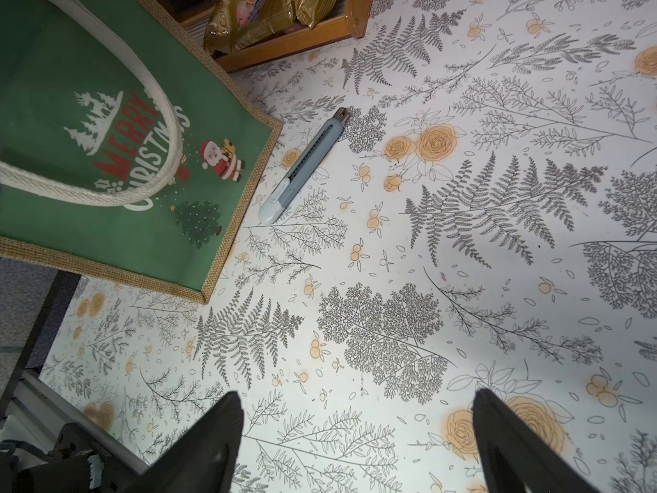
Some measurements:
Measured from the camera, the point at <610, 243> is 0.18 m away.
distance from the point at <610, 243> to the point at <49, 40> is roughly 0.44 m
Of the point at <399, 405> and the point at <577, 298>, the one nearer the lens is the point at <577, 298>.
